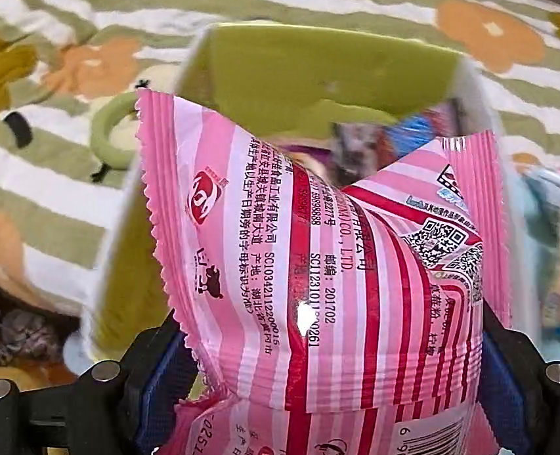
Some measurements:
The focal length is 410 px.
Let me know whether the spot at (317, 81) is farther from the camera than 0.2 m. yep
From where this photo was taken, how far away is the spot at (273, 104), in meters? about 0.389 m
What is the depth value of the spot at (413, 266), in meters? about 0.088 m
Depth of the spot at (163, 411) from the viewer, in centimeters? about 8.1 cm
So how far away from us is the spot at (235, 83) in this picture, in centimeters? about 36.9 cm
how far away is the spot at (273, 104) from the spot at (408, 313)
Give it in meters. about 0.340 m
